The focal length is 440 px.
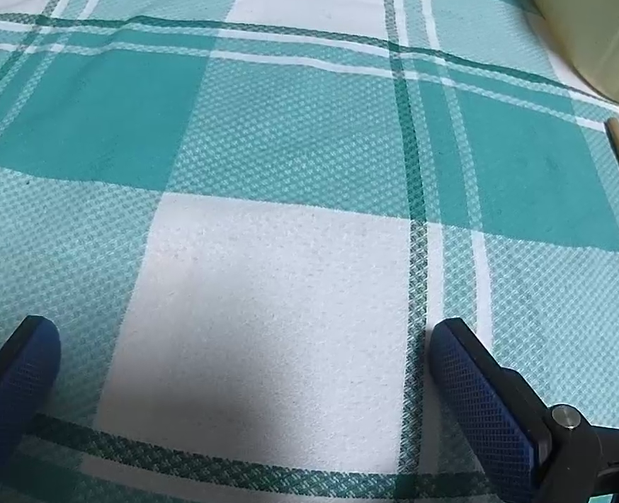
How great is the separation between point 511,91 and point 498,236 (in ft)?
0.280

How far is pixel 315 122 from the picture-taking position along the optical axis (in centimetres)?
15.2

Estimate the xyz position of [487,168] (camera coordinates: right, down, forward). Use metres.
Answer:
(0.067, -0.029, 0.152)

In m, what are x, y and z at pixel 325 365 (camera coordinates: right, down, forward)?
(0.005, 0.029, 0.111)

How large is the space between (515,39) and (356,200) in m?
0.158

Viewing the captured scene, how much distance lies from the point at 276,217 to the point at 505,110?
116mm

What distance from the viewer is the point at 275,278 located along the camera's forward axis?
12.1 cm

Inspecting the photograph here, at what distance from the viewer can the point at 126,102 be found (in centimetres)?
14.6

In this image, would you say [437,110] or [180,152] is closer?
[180,152]

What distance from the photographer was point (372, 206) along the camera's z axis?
13.7 centimetres

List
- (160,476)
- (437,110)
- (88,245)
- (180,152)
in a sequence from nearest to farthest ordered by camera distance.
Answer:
1. (160,476)
2. (88,245)
3. (180,152)
4. (437,110)

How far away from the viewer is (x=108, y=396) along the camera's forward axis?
0.098 metres

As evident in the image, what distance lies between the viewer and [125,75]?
0.503 feet

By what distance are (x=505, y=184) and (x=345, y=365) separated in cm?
9.0

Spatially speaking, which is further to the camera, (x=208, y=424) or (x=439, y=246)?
(x=439, y=246)

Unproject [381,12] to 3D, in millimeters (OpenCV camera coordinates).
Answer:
(40, -118, 196)

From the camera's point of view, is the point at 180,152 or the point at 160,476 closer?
the point at 160,476

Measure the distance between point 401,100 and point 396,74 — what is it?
0.64 inches

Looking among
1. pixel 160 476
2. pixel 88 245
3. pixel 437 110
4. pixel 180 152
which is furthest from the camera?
pixel 437 110

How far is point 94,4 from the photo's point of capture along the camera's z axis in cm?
17.7

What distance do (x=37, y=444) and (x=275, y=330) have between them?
0.070 metres

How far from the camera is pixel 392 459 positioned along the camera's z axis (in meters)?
0.101

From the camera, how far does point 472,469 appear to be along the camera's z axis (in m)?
0.101
